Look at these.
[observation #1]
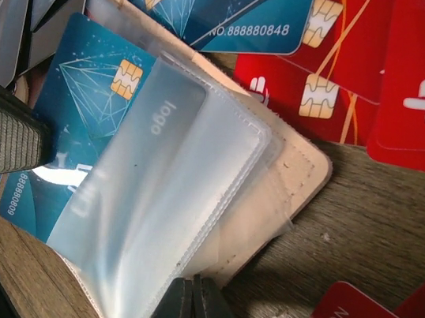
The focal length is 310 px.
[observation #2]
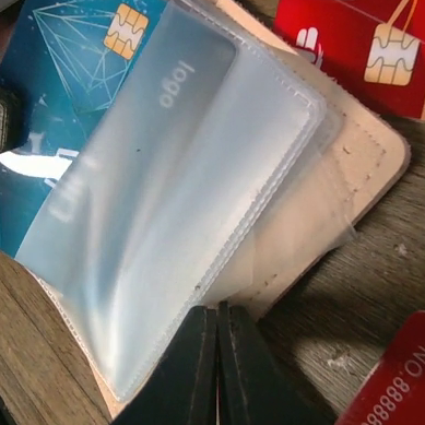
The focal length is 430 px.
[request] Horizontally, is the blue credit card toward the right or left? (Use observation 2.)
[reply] left
